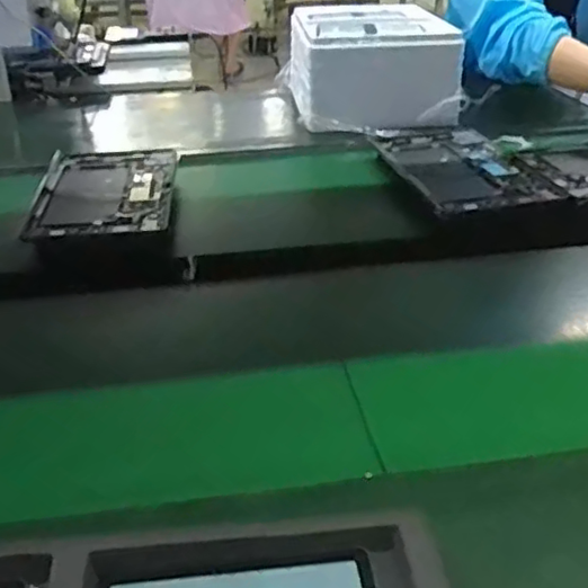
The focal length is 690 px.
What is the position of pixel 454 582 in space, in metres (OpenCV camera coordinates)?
(0.093, 0.167, 0.412)

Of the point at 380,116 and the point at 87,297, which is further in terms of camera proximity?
the point at 380,116

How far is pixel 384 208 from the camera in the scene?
0.933 m

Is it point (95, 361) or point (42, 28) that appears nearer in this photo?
point (95, 361)

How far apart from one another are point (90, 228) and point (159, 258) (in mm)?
86

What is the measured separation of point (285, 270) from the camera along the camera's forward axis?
0.782 m

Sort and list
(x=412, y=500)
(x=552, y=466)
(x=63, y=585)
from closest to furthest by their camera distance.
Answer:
(x=63, y=585)
(x=412, y=500)
(x=552, y=466)

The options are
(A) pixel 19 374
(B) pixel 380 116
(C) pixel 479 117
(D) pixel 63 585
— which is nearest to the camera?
(D) pixel 63 585

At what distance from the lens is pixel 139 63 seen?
5.263 feet

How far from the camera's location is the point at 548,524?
0.471m

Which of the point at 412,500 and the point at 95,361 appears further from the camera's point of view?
the point at 95,361

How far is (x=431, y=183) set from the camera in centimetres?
87.1

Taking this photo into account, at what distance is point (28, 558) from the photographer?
412mm

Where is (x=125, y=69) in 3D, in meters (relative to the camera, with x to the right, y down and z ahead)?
(-0.396, -0.529, 1.590)

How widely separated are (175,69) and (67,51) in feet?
1.263

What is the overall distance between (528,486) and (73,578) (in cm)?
31.1

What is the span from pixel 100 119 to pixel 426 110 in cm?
59.6

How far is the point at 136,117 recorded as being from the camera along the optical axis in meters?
1.340

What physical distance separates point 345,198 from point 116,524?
1.997 feet

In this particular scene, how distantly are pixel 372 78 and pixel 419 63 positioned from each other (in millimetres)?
72

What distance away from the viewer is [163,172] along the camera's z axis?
91.2 centimetres

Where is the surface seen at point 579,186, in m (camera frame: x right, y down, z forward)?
(0.349, -0.133, 0.856)

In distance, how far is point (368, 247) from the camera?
80.4 centimetres
